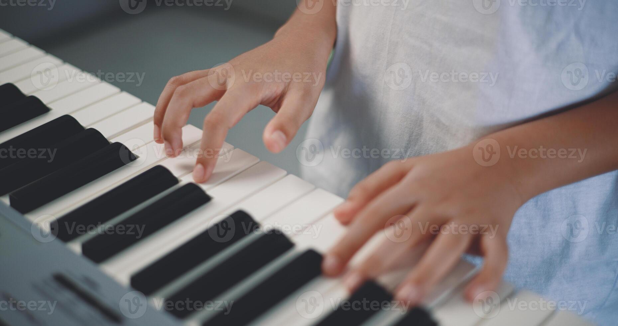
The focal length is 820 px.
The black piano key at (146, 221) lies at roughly 49.9cm from the camera.
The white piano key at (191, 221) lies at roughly 50.4cm from the camera.
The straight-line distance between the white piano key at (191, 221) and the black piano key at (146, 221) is 2.7cm.
